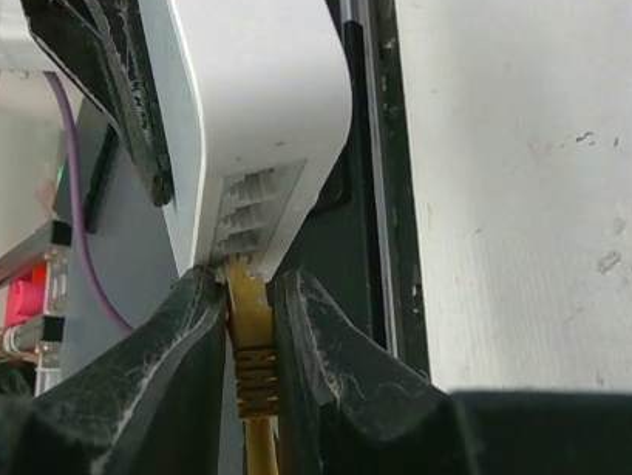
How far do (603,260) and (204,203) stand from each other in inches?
10.06

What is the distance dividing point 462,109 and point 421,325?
12.7cm

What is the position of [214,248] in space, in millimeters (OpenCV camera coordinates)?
(-20, 2, 132)

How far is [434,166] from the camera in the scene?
0.403m

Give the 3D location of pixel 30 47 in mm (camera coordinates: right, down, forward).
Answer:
(-176, -117, 395)

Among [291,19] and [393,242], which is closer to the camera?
[291,19]

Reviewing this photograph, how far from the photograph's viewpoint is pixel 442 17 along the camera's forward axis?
419 mm

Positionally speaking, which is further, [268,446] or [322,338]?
[268,446]

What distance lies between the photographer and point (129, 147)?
160mm

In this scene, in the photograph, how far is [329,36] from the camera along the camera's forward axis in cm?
9.5

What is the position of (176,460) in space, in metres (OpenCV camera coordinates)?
(-0.014, 0.022, 0.068)

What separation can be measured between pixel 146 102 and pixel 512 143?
0.873 ft

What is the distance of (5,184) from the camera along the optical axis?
228.4cm

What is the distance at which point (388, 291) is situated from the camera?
41.4 cm

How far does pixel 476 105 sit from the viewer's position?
1.272 feet

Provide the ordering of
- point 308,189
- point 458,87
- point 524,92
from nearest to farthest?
point 308,189, point 524,92, point 458,87

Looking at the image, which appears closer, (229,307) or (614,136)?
(229,307)

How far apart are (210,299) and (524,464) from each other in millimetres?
94

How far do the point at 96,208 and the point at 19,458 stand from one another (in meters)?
0.781

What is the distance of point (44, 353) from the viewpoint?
80.1 cm

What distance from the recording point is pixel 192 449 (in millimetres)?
81

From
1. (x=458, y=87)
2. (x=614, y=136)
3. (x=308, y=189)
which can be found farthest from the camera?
(x=458, y=87)
